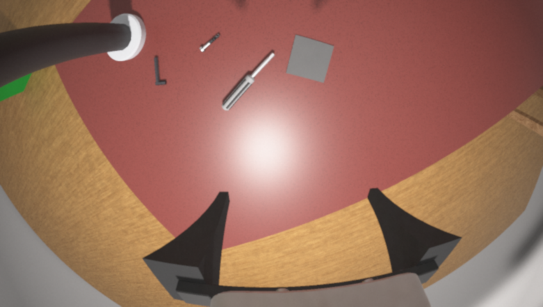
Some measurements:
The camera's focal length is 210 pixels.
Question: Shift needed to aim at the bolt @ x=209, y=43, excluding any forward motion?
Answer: 120 mm left, 103 mm up.

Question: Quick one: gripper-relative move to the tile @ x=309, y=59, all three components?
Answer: 47 mm right, 73 mm up, 261 mm forward.

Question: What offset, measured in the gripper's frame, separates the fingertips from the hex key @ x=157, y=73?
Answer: 223 mm left, 62 mm up, 249 mm forward.

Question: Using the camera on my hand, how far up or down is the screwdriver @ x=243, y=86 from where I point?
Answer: 28 mm up.

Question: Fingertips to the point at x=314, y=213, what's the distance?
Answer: 390 mm.

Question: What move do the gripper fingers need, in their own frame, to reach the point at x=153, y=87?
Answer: 239 mm left, 35 mm up, 256 mm forward.

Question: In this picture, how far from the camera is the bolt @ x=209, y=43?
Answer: 307 mm.

